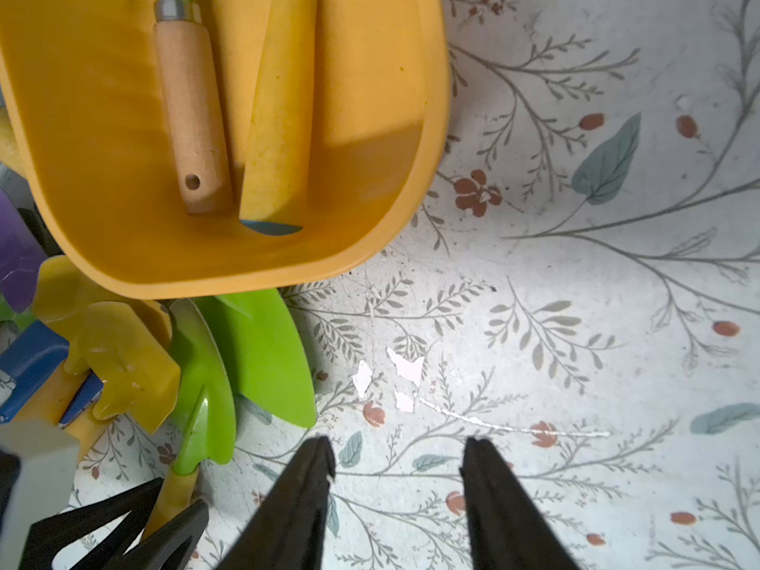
To grab the shovel at pixel (281, 125), do I steer left or right? Tell me briefly.
Going by the photo, left.
With 8 inches more along my pointing direction, would I still be short of the shovel at pixel (281, 125)? Yes or no?
No.
